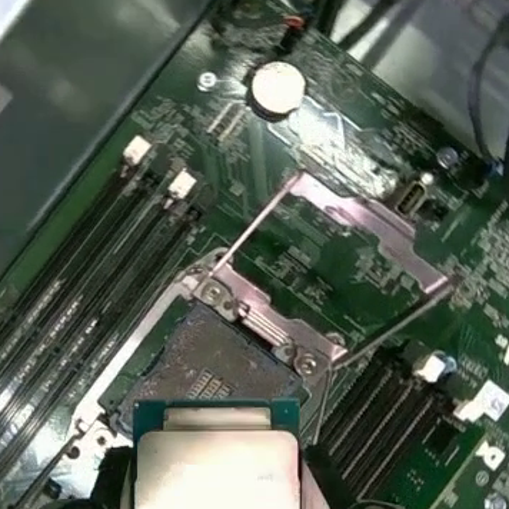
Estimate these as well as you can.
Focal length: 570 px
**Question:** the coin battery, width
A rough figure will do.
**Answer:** 1 inch

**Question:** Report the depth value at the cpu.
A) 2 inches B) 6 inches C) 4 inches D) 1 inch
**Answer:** B) 6 inches

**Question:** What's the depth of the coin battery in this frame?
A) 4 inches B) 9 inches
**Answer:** B) 9 inches

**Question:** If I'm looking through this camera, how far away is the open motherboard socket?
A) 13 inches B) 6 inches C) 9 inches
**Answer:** C) 9 inches

